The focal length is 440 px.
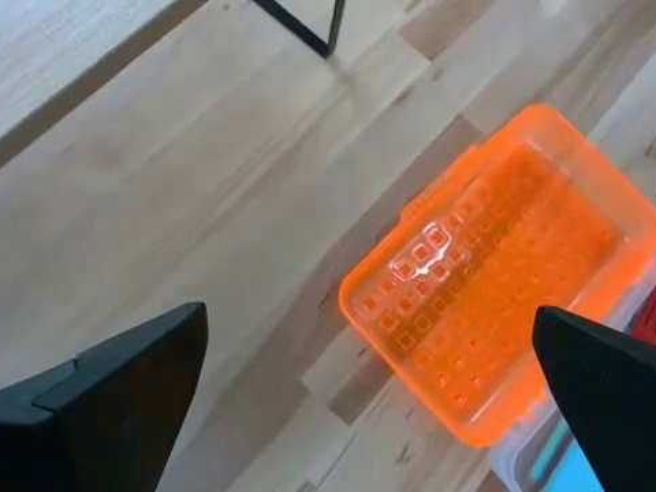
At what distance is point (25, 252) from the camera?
285 millimetres

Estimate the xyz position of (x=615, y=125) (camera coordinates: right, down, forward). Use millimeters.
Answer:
(236, -99, 354)

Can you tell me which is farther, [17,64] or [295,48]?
[295,48]

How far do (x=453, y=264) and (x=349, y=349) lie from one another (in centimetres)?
9.5

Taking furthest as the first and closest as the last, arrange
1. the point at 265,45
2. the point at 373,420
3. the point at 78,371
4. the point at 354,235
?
the point at 265,45
the point at 354,235
the point at 373,420
the point at 78,371

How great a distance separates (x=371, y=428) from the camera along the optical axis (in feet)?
0.919

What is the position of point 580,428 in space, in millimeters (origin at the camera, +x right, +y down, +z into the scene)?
(52, 38, 89)

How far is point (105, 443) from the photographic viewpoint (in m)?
0.067

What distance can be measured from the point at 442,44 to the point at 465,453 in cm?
30.5

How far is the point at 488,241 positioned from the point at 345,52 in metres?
0.181

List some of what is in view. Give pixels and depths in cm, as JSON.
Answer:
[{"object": "orange lid", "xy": [502, 294], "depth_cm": 30.9}]

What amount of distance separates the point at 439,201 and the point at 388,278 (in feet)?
0.227

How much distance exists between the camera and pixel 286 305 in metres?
0.293

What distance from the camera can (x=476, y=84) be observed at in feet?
1.143

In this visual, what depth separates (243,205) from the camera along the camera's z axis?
0.306 m

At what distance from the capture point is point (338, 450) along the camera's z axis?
275mm

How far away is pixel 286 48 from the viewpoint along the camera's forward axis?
338 millimetres

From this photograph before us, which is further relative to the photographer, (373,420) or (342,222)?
(342,222)
